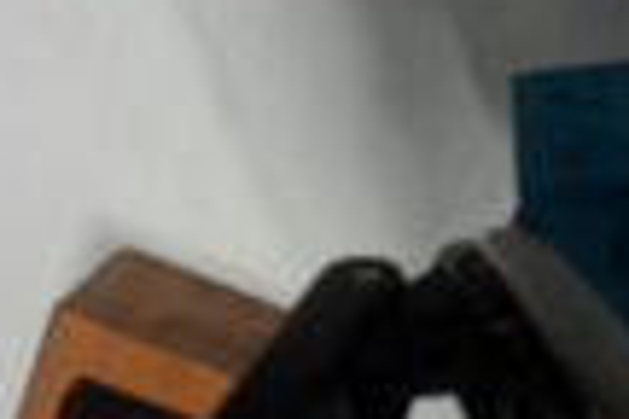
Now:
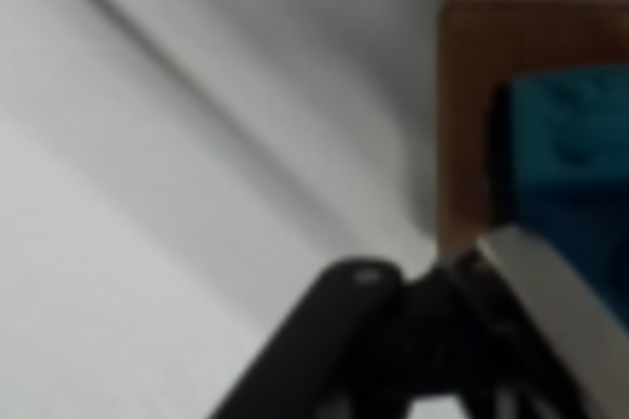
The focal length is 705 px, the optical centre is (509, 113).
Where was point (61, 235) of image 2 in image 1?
out of view
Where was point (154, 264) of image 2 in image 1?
out of view
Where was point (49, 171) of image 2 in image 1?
out of view
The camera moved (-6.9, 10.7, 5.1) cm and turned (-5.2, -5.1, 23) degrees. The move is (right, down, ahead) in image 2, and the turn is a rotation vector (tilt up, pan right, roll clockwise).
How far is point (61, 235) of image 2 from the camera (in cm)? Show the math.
Match in image 1: out of view, so can't triangulate
Depth ≈ 22.6 cm
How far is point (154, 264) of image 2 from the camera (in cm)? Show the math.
Match in image 1: out of view, so can't triangulate
Depth ≈ 23.1 cm
